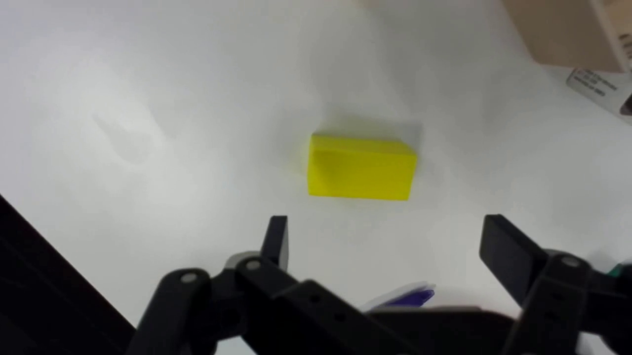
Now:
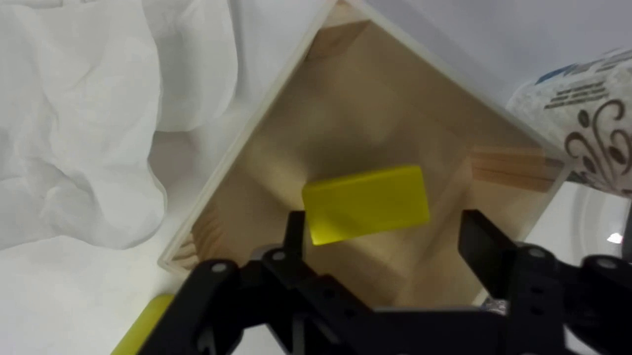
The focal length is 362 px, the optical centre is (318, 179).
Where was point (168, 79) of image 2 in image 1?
out of view
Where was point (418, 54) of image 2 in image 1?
out of view
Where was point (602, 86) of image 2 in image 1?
out of view
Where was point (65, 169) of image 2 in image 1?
out of view
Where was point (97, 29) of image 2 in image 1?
out of view
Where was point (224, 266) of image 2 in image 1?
on the gripper
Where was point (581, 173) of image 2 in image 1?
out of view
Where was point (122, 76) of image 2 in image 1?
out of view
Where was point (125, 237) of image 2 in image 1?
out of view
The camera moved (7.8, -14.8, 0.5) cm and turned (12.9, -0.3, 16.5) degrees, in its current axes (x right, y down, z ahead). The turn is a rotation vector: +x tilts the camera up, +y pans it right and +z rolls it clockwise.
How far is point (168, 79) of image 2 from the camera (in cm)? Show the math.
Same point in image 1: out of view, so can't triangulate
Depth by eye ≈ 18.3 cm
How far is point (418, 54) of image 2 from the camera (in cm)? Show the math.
Same point in image 1: out of view, so can't triangulate
Depth by eye ≈ 14.5 cm
